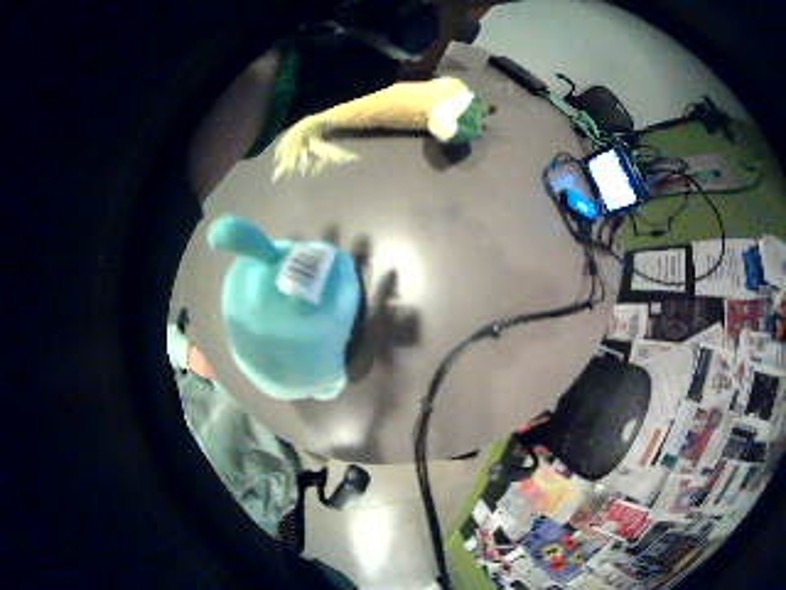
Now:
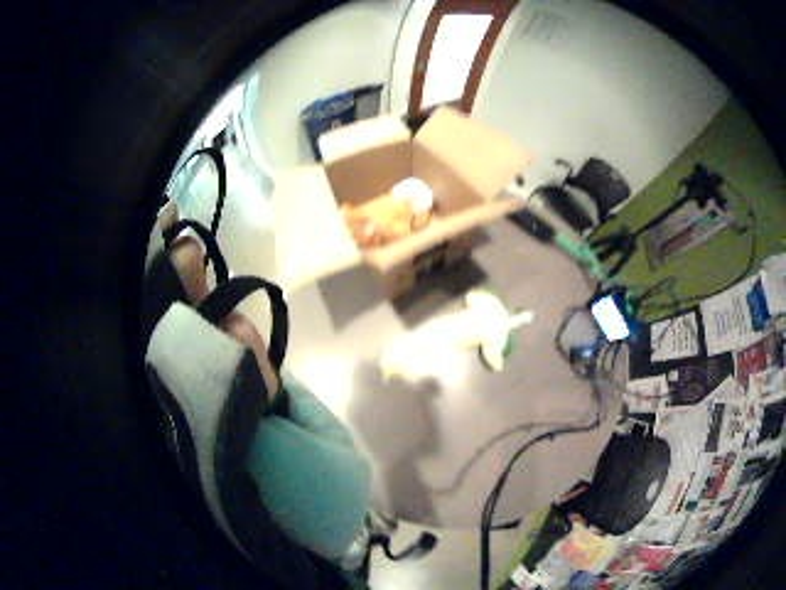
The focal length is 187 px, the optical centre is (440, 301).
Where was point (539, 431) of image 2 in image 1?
[523, 297]
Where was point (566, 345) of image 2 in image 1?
[555, 184]
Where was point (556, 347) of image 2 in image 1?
[542, 181]
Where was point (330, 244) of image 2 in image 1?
out of view
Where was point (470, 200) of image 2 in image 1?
out of view
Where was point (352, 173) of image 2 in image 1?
out of view
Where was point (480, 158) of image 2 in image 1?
out of view
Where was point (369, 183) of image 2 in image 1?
out of view
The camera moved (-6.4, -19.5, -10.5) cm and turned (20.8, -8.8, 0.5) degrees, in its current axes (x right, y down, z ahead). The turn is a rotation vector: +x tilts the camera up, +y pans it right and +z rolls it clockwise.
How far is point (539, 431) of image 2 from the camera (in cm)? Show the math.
Same point in image 1: (523, 297)
Lens distortion: too large to triangulate
Depth ≈ 29.7 cm
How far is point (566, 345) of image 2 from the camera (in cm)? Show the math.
Same point in image 1: (555, 184)
Lens distortion: too large to triangulate
Depth ≈ 36.8 cm
